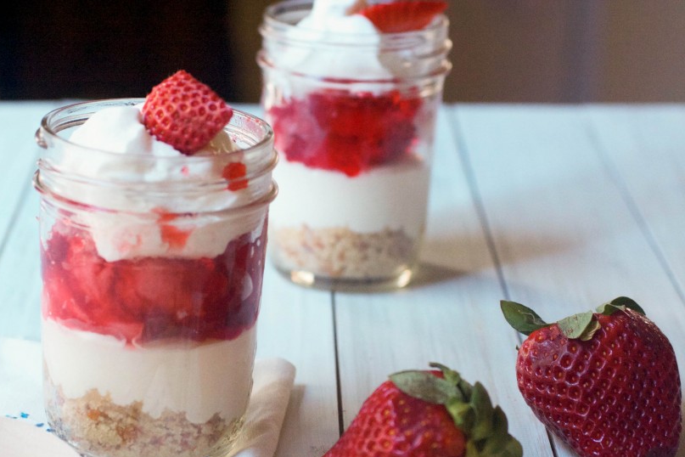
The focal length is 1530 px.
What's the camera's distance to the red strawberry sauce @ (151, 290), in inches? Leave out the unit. 18.1
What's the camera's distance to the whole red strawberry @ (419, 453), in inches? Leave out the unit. 17.3
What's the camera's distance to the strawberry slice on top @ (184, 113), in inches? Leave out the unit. 18.1
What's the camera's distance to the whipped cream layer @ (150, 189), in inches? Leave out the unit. 17.7
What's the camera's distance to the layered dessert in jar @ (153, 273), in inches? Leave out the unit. 18.0
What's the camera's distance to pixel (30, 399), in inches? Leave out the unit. 20.6
